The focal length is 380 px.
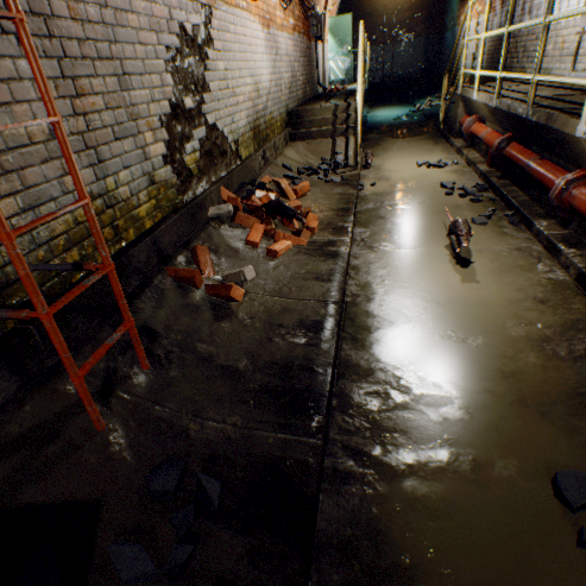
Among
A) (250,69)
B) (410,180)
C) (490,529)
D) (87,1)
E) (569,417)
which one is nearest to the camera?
(490,529)

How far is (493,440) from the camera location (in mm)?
1844

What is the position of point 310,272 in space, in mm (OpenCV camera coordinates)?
(138, -162, 3265)

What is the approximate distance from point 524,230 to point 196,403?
3.64 meters

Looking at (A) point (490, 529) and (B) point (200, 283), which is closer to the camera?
(A) point (490, 529)

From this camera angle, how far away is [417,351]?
8.08ft

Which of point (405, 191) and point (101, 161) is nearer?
point (101, 161)

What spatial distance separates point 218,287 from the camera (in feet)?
8.91

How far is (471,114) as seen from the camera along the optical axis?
7.62 m

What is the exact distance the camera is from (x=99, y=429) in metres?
1.64

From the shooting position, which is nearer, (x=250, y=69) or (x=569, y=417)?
(x=569, y=417)

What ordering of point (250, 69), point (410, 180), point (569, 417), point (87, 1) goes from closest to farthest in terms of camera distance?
1. point (569, 417)
2. point (87, 1)
3. point (250, 69)
4. point (410, 180)

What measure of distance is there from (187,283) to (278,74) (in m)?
5.86

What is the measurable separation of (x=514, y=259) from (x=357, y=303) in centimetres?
148

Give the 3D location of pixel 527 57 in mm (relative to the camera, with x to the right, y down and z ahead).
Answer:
(4609, -4655, 8311)

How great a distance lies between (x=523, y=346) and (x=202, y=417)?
1956 millimetres

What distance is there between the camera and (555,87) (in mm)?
5560

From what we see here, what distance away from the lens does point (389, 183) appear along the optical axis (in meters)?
6.03

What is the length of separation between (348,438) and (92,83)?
2537 millimetres

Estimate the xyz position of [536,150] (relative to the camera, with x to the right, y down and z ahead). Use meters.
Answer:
(2.69, -1.57, 4.61)

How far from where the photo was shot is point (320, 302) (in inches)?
112

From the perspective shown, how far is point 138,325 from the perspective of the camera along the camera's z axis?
7.30ft

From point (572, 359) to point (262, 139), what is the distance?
202 inches
